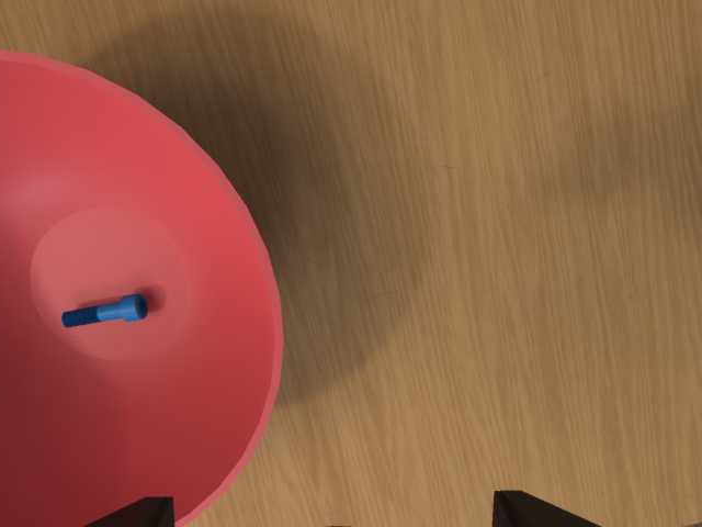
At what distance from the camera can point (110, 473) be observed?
0.710 ft

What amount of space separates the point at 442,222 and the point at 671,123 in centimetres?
11.4

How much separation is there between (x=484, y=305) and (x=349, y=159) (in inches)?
3.82

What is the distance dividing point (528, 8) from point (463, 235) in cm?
10.4

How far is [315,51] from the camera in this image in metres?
0.219

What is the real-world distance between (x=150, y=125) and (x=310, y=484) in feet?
0.635

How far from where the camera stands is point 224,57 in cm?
21.9

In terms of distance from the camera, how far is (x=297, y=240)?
23.6 centimetres

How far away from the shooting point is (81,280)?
0.767ft

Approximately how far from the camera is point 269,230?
23.4cm

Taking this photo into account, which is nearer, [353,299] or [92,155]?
[92,155]

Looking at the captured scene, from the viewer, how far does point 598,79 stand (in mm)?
223

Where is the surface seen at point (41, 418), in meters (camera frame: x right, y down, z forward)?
(-0.144, 0.072, 0.228)

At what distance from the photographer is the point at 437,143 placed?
0.228 metres

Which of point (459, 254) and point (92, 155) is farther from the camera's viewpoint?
point (459, 254)

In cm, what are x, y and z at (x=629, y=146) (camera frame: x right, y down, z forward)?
(13.0, -5.5, 22.9)

